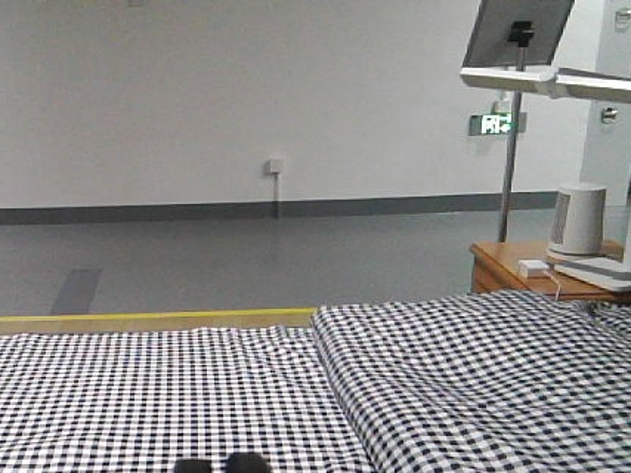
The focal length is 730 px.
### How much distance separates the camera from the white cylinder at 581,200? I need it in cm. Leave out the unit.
181.2

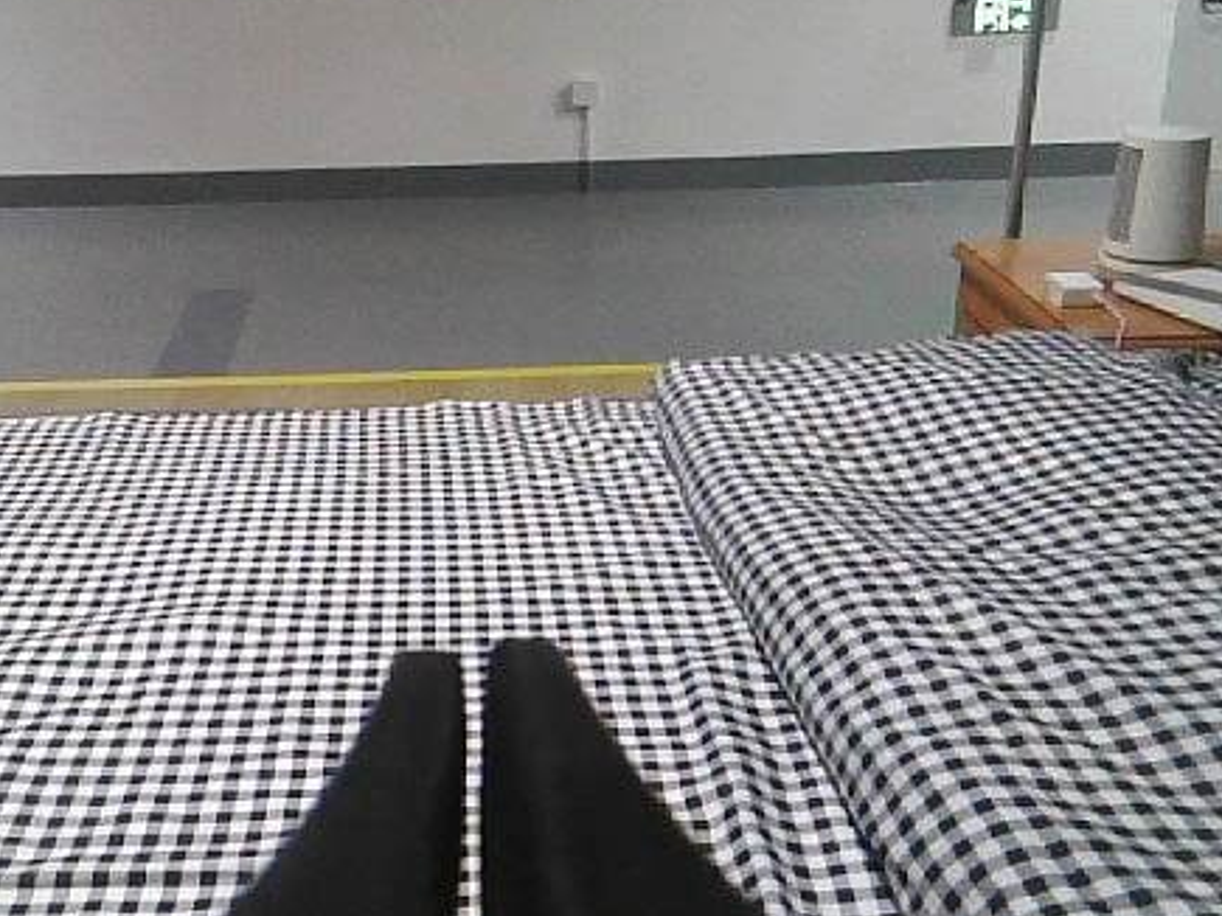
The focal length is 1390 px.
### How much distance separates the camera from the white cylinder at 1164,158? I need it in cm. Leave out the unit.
180.8

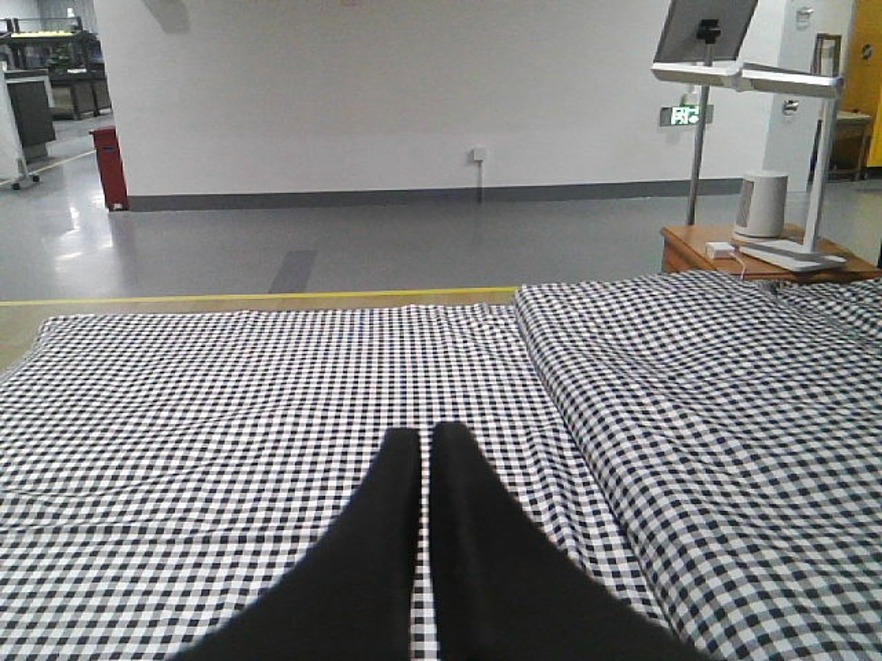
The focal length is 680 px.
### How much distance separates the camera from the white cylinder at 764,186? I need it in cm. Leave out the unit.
181.3

